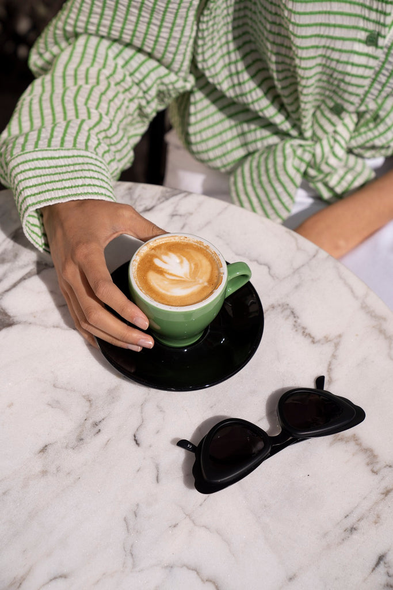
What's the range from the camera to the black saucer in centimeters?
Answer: 55.2 centimeters or so.
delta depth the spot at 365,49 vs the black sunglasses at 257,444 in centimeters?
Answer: That's about 16.9 centimeters.
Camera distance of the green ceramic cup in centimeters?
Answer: Roughly 51.0 centimeters.
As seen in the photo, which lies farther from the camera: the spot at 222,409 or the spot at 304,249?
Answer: The farther one is the spot at 304,249.
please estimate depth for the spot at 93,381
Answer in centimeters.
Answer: The depth is 55.5 centimeters.
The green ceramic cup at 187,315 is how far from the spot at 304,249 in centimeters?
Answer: Around 19.5 centimeters, point to point.
